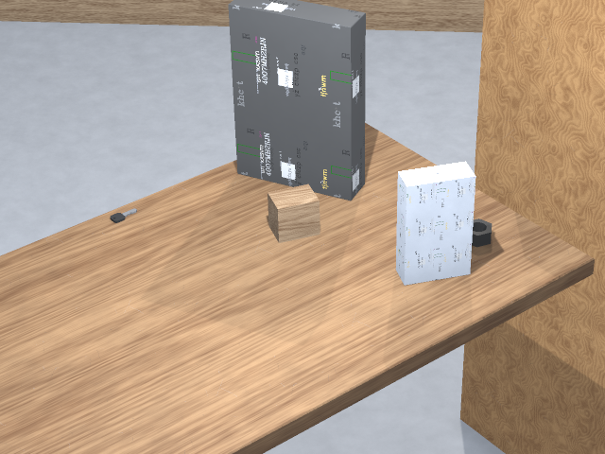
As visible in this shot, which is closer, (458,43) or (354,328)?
(354,328)

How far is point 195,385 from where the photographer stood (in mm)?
1729

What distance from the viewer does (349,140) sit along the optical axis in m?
2.016

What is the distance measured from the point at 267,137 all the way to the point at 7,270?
43.7 centimetres

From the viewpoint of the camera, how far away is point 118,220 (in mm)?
2038

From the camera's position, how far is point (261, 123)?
6.799 feet

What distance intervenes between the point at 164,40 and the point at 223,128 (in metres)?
0.622

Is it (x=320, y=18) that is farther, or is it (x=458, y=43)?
(x=458, y=43)

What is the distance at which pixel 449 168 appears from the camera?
183.8 centimetres

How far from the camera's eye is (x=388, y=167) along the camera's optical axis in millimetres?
2152

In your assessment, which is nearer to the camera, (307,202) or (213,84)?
(307,202)

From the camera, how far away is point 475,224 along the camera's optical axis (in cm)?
198.6

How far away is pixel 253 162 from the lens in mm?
2119

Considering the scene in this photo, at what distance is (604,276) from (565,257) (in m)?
0.496

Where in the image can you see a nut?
(481,233)

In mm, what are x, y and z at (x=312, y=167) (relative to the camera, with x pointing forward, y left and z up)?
(2074, -15, 89)

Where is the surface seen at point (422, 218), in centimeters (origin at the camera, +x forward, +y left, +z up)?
(183.9, -16.0, 1.1)

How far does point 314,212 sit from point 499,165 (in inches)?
25.93
